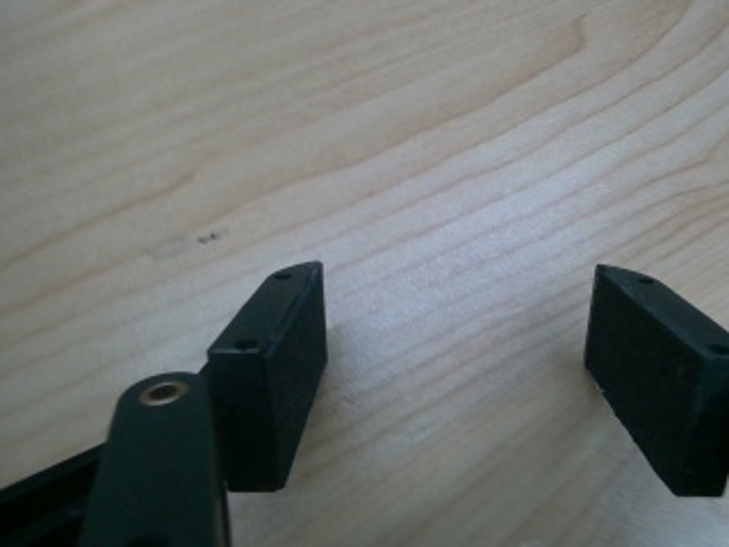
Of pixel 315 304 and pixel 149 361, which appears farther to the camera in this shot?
pixel 149 361

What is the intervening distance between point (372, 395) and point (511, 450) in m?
0.030

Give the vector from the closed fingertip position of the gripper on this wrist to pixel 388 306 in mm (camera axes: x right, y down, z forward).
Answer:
(-15, 0, 1)

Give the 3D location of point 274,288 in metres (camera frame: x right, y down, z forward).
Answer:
(-0.015, 0.002, 0.083)

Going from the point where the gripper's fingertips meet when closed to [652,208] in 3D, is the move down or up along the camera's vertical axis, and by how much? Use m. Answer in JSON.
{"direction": "up", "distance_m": 0.024}

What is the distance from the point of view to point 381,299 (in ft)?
0.373

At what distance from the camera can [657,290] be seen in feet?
0.249

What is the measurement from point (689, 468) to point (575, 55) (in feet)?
0.425

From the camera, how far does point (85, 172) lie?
13.6 centimetres

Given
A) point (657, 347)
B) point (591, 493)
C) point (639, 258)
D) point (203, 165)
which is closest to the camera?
point (657, 347)

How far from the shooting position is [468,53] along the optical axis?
0.498 ft

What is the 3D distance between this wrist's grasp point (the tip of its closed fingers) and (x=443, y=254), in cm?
1.4

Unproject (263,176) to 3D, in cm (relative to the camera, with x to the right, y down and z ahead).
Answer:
(-2.6, -2.5, 13.3)

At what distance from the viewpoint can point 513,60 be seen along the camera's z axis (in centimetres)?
14.9

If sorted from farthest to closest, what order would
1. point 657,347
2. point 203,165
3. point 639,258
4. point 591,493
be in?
point 203,165, point 639,258, point 591,493, point 657,347

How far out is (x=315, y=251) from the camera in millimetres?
121

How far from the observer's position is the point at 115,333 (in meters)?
0.114

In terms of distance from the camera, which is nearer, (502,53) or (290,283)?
(290,283)

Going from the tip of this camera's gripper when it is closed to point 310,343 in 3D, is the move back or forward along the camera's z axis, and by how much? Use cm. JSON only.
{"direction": "back", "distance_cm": 2.9}

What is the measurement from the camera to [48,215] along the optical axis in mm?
130

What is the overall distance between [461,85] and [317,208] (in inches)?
2.35

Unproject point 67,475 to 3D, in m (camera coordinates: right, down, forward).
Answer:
(-0.039, 0.026, 0.068)

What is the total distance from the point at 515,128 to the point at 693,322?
3.33 inches

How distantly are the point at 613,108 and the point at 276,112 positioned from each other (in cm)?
9.8

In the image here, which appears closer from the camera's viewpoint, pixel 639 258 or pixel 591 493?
pixel 591 493

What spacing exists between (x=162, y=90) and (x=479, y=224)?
3.95 inches

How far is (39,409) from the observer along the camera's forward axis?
0.107 metres
